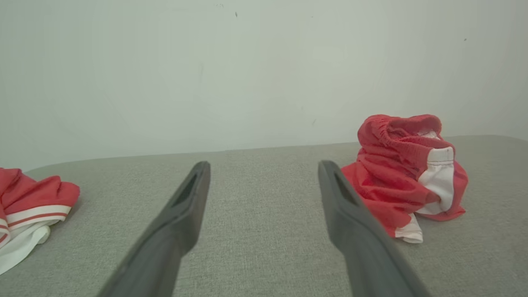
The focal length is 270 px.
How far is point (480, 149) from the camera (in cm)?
50.7
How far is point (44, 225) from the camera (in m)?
0.295
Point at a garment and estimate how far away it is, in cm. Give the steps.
Location: (406, 176)
Edges: (370, 116), (442, 220)
Size in pixels = √((442 - 370)² + (220 - 116)²) = 126 px
Real size ≈ 14.4 cm
Distance = focal length · real size / size in pixels = 270 · 14.4 / 126 = 30.9 cm
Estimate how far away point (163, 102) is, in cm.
62.7
